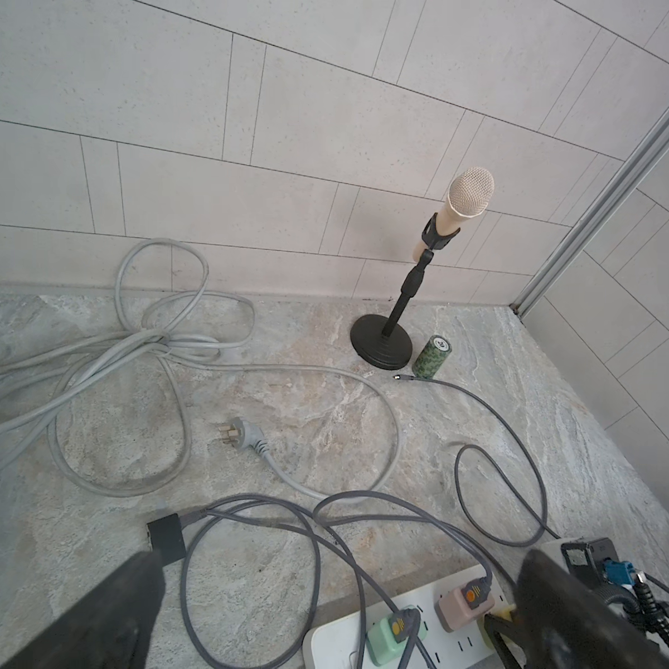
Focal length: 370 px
* **sensor-to-green can distance:** 59.3cm.
* **object width the beige microphone at pixel [471, 189]:** 4.6cm.
* **the beige microphone at pixel [471, 189] size along longest axis:** 9.1cm.
* **the black round-based stand at pixel [385, 352]–the beige microphone at pixel [471, 189] distance:** 27.3cm.
